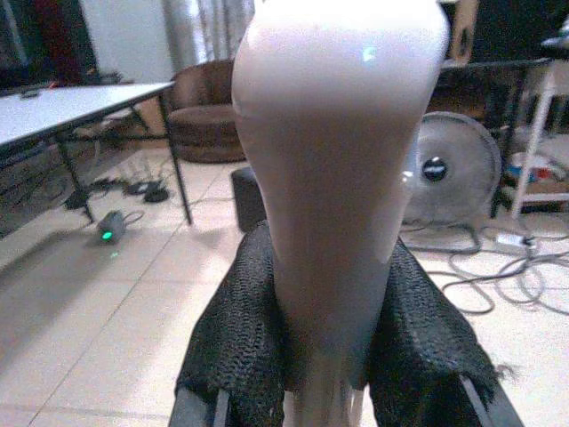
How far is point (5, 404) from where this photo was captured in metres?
0.90

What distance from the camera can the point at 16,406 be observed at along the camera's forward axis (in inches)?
35.15

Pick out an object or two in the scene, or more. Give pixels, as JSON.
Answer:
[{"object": "brown armchair", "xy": [206, 119]}]

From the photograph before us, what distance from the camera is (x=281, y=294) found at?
0.06 metres

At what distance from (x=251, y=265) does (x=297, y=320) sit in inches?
0.51

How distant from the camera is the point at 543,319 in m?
1.01

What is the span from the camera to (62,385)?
93.4cm

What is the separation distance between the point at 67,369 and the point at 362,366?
1.16 m

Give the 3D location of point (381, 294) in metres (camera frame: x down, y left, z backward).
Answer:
(0.014, -0.016, -0.061)

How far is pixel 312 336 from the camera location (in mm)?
61

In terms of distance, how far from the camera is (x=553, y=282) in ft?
3.73

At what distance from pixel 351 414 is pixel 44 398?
1.12m

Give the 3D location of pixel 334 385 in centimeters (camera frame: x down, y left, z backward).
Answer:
(3.2, -0.9, -6.8)

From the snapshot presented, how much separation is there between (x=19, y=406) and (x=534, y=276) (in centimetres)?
152.0

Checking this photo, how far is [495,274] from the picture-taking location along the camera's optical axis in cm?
118.9
